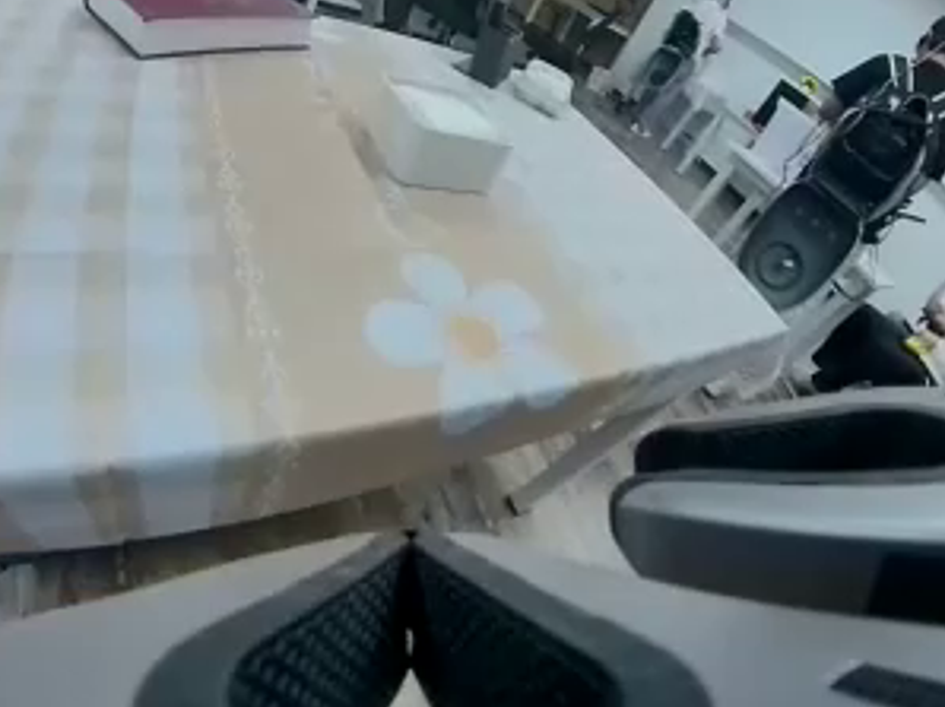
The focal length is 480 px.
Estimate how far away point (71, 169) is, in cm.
31.1
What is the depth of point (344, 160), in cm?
46.1
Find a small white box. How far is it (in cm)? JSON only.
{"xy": [436, 144], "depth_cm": 43.7}
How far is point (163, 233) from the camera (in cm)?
30.5
